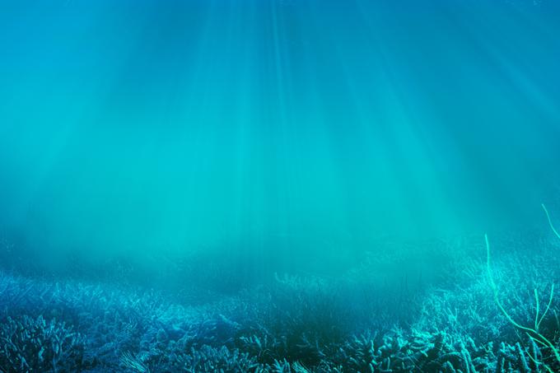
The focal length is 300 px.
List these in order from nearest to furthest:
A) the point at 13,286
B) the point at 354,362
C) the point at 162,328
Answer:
the point at 354,362
the point at 162,328
the point at 13,286

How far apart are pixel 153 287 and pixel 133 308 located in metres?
1.45

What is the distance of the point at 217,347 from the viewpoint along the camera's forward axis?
3352mm

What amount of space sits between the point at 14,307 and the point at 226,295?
3167 mm

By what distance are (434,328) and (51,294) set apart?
576cm

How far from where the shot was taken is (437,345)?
8.94 feet

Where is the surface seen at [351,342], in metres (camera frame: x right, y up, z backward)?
(0.75, -1.64, -3.12)

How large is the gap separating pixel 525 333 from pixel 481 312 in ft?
1.89

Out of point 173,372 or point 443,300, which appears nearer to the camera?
point 173,372

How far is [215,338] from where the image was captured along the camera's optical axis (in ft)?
12.0

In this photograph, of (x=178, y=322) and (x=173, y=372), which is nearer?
(x=173, y=372)

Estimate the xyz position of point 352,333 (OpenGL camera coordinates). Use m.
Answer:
(0.81, -1.65, -3.32)

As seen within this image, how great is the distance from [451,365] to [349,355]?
0.91m

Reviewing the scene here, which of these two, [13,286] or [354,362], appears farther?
[13,286]

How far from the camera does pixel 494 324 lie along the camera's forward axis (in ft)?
9.78

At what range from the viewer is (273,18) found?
12172mm

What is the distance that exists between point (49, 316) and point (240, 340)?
9.33 ft

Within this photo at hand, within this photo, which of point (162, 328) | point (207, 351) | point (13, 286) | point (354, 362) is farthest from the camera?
point (13, 286)

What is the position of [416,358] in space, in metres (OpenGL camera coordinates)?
(1.20, -1.51, -2.61)

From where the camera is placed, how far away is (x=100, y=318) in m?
4.19

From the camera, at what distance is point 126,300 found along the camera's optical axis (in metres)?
4.98

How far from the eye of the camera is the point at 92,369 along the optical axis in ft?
10.3

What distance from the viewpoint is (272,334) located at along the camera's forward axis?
11.3 ft
